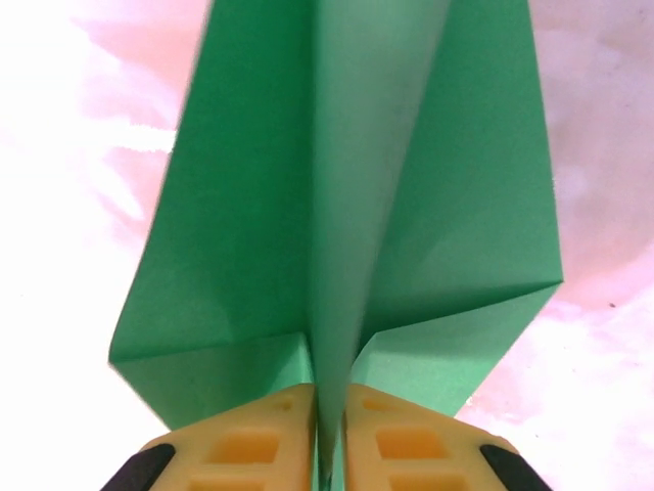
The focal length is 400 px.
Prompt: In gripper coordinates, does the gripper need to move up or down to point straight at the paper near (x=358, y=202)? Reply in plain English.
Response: In the gripper's frame, pointing straight at the paper near (x=358, y=202) requires the gripper to move up.

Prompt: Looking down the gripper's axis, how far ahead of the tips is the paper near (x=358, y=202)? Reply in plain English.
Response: The paper near (x=358, y=202) lies ahead of the gripper tips, along the gripper axis, by 2.5 cm.

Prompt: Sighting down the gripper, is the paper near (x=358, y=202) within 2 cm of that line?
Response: No

